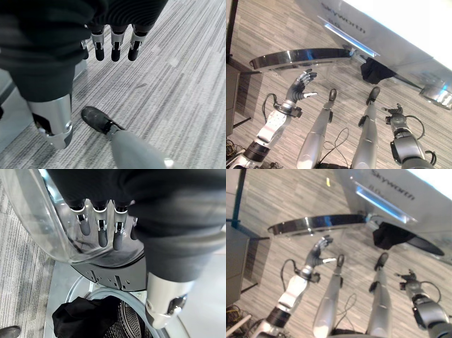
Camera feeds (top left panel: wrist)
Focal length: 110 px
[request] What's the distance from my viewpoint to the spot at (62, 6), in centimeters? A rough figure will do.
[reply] Looks like 4 cm.
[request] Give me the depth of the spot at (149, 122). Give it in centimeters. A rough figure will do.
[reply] Approximately 44 cm.
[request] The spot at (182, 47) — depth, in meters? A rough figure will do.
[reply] It's about 0.59 m away.
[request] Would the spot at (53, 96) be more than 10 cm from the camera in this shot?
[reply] No
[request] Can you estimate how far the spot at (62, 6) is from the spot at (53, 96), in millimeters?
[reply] About 44 mm, straight-line.
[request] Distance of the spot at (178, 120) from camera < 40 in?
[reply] Yes
